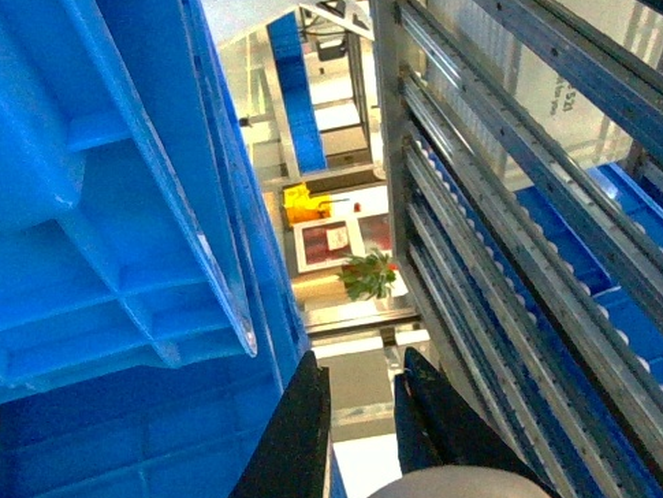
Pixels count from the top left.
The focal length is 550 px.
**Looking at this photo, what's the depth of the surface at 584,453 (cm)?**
77.4 cm

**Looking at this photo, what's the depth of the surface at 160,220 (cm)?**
14.1 cm

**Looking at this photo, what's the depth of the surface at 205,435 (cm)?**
28.1 cm

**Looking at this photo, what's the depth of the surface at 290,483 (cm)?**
6.8 cm

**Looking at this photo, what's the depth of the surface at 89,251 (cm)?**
13.3 cm

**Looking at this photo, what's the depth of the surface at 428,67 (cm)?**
96.2 cm

